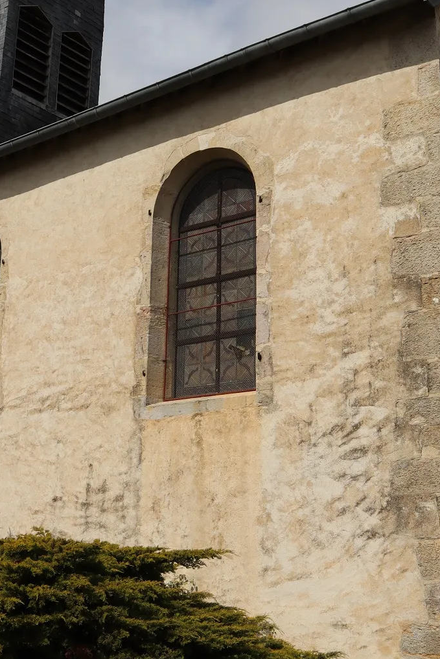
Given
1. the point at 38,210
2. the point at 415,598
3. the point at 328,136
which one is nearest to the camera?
the point at 415,598

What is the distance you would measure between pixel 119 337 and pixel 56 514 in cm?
172

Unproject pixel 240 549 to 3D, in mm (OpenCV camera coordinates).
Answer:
(160, 1710, 7732)

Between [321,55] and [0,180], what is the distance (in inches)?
169

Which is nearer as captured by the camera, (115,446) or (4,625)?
(4,625)

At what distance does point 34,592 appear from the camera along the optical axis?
5589mm

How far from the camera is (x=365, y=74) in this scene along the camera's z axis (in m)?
7.97

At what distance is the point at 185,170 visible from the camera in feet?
30.4

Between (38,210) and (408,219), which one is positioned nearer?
(408,219)

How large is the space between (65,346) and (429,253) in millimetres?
3860

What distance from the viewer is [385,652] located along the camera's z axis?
6.86 meters

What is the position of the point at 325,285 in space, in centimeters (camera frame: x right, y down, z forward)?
(83, -35, 775)

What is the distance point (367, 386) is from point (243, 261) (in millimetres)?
1967

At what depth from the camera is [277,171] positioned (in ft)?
27.4

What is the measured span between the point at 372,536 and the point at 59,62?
350 inches

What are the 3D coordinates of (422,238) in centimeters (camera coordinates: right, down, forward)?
(151, -68, 735)

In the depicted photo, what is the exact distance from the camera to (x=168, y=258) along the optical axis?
9.23 meters

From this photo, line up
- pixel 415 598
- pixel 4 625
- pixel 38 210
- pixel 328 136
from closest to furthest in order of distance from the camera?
pixel 4 625
pixel 415 598
pixel 328 136
pixel 38 210

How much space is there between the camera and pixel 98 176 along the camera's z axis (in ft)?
32.4

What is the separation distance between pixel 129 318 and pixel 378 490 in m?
3.08

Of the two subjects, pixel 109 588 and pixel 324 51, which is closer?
pixel 109 588

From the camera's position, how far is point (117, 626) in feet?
18.7

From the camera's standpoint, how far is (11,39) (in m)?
12.9
